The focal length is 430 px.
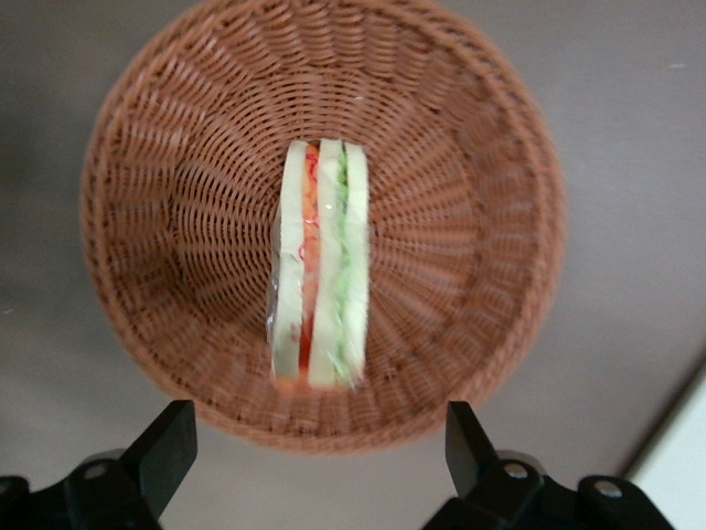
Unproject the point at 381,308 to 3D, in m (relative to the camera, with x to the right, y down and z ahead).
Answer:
(0.018, 0.027, 0.311)

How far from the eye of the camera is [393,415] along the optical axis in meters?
0.294

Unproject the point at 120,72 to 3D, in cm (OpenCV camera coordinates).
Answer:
(-16.0, -13.5, 28.9)

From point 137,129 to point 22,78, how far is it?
11.4cm

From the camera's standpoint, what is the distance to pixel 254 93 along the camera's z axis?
10.96 inches

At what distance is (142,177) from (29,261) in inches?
5.25

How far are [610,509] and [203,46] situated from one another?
27.5cm

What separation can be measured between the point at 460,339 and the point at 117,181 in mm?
246

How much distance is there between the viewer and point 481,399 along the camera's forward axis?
0.276 meters

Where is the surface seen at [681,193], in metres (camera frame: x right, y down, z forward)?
(0.228, -0.054, 0.298)

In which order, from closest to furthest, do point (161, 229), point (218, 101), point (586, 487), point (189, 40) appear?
point (586, 487) < point (189, 40) < point (218, 101) < point (161, 229)

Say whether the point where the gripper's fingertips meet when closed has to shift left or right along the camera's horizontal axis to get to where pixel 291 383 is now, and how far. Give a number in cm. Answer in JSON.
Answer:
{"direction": "left", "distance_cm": 2.1}

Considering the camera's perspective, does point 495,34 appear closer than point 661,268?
Yes

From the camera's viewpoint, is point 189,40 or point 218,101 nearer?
point 189,40

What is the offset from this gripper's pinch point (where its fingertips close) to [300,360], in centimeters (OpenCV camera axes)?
(-1.6, -0.7, 5.2)

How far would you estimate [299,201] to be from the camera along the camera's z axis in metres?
0.234

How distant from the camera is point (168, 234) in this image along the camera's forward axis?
11.85 inches

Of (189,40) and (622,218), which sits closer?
(189,40)

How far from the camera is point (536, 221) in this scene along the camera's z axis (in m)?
0.253

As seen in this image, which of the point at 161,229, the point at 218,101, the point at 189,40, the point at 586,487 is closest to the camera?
the point at 586,487

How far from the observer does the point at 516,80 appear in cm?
23.2

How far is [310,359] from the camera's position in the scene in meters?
0.215

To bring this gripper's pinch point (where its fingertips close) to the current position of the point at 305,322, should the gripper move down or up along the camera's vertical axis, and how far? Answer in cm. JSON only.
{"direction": "up", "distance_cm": 2.6}

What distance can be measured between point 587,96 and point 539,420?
0.803ft

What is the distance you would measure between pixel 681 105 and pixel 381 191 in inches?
8.19

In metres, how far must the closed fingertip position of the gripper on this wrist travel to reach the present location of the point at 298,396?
0.155

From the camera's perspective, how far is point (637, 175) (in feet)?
0.971
